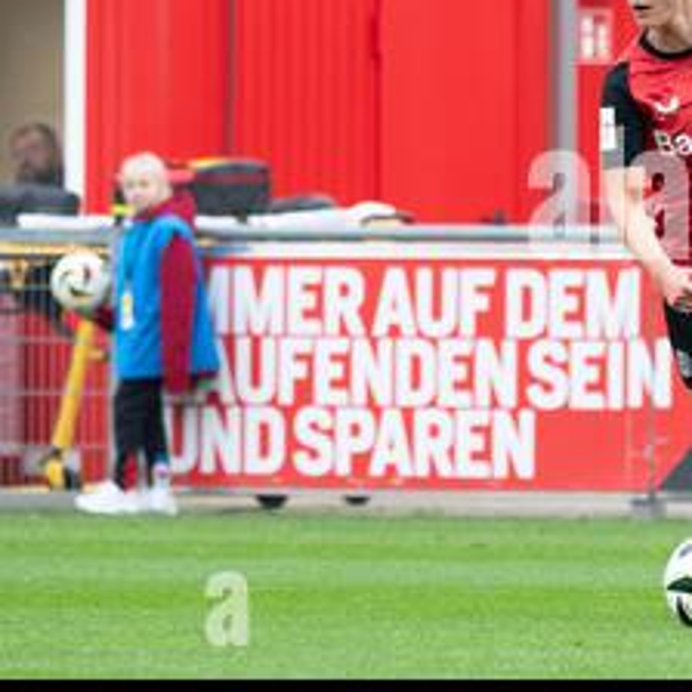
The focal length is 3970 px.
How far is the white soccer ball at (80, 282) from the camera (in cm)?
1798.4
